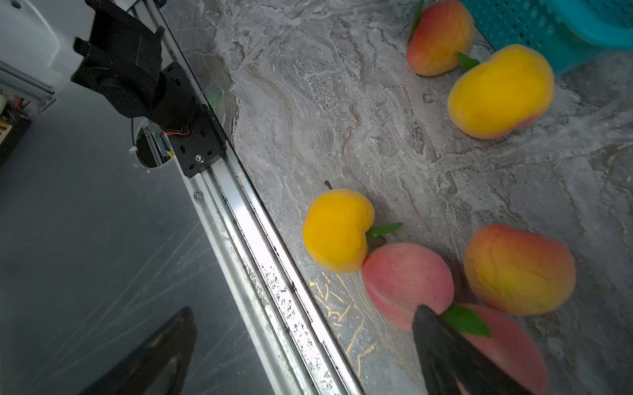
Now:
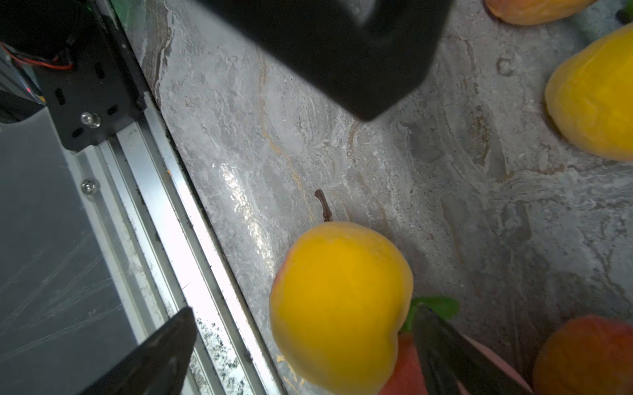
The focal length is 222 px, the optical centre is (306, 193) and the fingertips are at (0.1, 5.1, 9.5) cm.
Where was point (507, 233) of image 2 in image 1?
[442, 191]
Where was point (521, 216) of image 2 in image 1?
[449, 180]
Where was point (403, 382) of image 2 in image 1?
[372, 261]
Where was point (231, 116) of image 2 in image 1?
[274, 147]
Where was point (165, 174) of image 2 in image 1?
[239, 184]
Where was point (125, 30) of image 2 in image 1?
[213, 110]
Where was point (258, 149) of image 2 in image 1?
[290, 163]
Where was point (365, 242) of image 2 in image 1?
[348, 193]
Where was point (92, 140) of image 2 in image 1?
[198, 170]
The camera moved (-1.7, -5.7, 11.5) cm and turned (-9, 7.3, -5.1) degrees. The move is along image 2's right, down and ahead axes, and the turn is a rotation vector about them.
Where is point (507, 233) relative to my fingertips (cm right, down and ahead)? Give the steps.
Match in image 1: (442, 191)
Lens distortion: small
Corrected for the turn = (442, 191) rotated by (9, -7.3, 5.1) degrees = (408, 167)
Parallax in x = 408 - 507 = -99 px
Pixels from centre = 408 - 306 = 102 px
Depth = (focal length * move right - pixels from centre * move ahead) / parallax = (222 * (-1.7) - 102 * 11.5) / (-99) = (-377.4 - 1173) / (-99) = -1550.4 / (-99) = 15.7 cm
Right of the camera ~ 14.3 cm
Down from the camera ~ 2.7 cm
From the fingertips = (right, down, depth) - fingertips = (14.3, 2.7, 15.7) - (0.1, 5.1, 9.5) = (14.2, -2.4, 6.2) cm
Would closing now pinch that exact spot? no
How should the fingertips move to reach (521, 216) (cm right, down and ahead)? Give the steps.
Match in image 1: (449, 180)
Lens distortion: small
Corrected for the turn = (449, 180) rotated by (9, -7.3, 5.1) degrees = (416, 158)
Parallax in x = 416 - 521 = -105 px
Pixels from centre = 416 - 306 = 110 px
Depth = (focal length * move right - pixels from centre * move ahead) / parallax = (222 * (-1.7) - 110 * 11.5) / (-105) = (-377.4 - 1265) / (-105) = -1642.4 / (-105) = 15.6 cm
Right of the camera = (x - centre x) * depth / focal length = (521 - 306) * 15.6 / 222 = 15.1 cm
Down from the camera = (y - centre y) * depth / focal length = (216 - 193) * 15.6 / 222 = 1.6 cm
From the fingertips = (right, down, depth) - fingertips = (15.1, 1.6, 15.6) - (0.1, 5.1, 9.5) = (15.0, -3.5, 6.1) cm
Would closing now pinch that exact spot? no
